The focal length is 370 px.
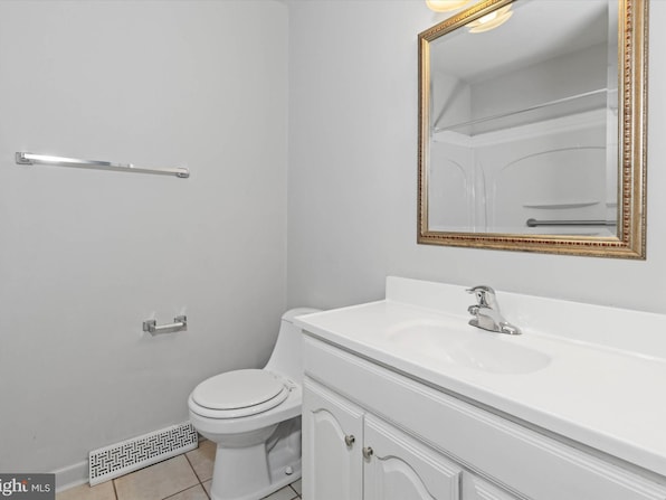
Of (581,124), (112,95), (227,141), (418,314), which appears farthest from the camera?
(227,141)

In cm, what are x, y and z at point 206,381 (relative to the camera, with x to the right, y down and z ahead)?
(-57, 59, 166)

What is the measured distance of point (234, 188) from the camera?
199 cm

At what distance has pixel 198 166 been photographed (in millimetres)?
1863

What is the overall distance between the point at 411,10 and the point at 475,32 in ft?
1.03

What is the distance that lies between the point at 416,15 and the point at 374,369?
130cm

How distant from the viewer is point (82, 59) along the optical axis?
1558 mm

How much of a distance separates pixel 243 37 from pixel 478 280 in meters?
1.75

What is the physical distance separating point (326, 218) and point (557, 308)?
1110mm

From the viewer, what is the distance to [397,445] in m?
0.88

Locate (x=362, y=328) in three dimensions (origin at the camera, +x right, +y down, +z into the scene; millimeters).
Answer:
(87, 231, 1095)

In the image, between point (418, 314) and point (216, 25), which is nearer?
point (418, 314)

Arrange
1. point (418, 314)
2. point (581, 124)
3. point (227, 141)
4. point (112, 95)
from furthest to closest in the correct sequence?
1. point (227, 141)
2. point (112, 95)
3. point (418, 314)
4. point (581, 124)

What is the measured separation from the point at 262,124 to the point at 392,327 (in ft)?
4.74

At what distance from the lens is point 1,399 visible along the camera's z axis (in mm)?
1433

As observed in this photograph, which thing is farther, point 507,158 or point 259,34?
point 259,34

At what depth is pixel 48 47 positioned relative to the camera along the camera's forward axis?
149cm

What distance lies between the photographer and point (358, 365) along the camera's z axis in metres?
0.99

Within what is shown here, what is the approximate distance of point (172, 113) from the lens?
70.2 inches

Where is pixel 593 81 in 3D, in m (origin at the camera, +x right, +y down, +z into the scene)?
(0.70, -0.45, 0.99)

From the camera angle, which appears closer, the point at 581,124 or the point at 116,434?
the point at 581,124

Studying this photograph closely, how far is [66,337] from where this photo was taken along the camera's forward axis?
5.12 feet

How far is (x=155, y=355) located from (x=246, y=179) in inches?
39.2
